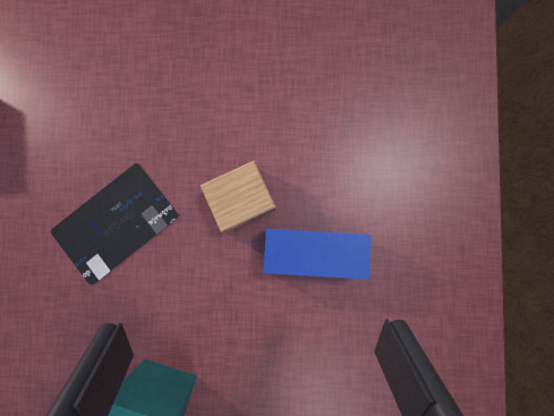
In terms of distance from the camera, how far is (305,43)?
22.1 centimetres

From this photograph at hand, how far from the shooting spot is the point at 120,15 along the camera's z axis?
8.55 inches

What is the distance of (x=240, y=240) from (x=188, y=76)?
13.5 cm

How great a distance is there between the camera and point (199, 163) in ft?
0.67

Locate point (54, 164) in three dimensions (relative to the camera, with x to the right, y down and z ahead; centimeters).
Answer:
(-17.4, -3.2, 19.9)

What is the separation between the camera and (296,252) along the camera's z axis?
179 millimetres

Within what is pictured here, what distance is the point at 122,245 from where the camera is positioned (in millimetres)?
193

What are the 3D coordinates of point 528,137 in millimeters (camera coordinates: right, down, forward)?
(375, -101, 438)

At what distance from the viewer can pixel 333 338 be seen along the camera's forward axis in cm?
19.3

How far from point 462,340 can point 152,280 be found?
9.25 inches

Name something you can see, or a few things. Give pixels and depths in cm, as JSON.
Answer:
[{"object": "card", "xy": [113, 223], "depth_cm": 19.5}]

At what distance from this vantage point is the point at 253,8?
0.732ft

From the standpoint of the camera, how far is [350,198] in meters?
0.21
